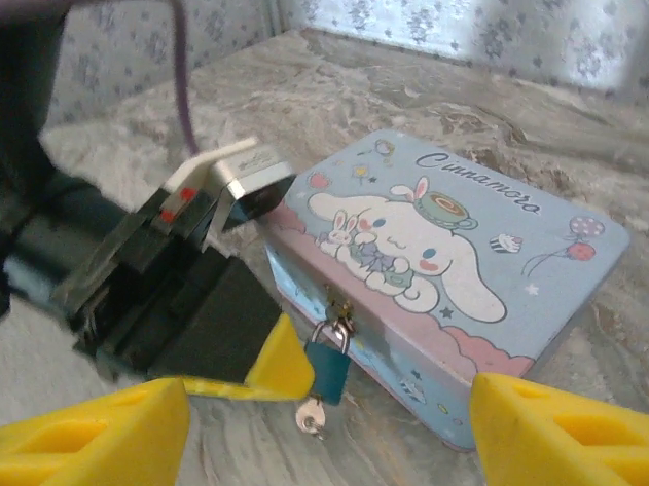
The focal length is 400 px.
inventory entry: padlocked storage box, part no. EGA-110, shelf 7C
Work out how far the little teal padlock at pixel <328, 370> is from the camera's viewpoint. Measure in cm. Answer in a sentence.

That's 19.4 cm.

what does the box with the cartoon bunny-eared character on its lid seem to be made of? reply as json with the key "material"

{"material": "metal"}

Is the spot at pixel <574, 127> or the spot at pixel <511, 214> the nearer one? Answer in a sentence.

I'd say the spot at pixel <511, 214>.

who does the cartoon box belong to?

i can't tell from the photo who owns it.

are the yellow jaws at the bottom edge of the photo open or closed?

open, spread apart

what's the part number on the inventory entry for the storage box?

the part number is EGA-110.

I need to know which of the small silvery key at pixel <311, 416> and the spot at pixel <600, 25> is farther from the camera. Answer in a sentence.

It would be the spot at pixel <600, 25>.

How much distance lies between the little teal padlock at pixel <328, 370> and the pale blue tin at pixel <513, 259>, point to point in cm? Tell me briefly.

About 10.5 cm.

